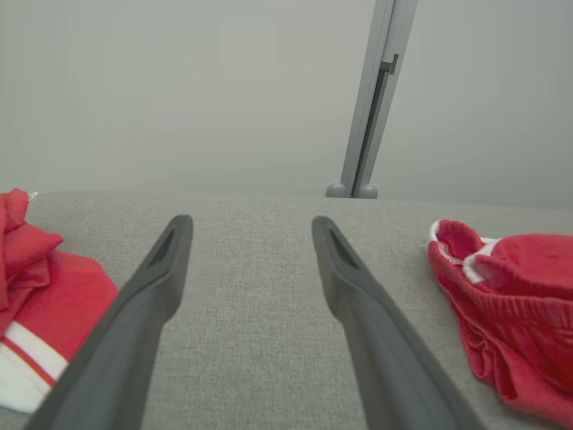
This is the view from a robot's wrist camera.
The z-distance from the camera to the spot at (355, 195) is 71 cm.
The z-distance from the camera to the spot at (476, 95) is 59 cm.
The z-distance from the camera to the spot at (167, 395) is 16 cm.
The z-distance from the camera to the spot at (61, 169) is 65 cm.
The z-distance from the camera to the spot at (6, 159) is 63 cm.
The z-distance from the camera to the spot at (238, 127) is 61 cm.
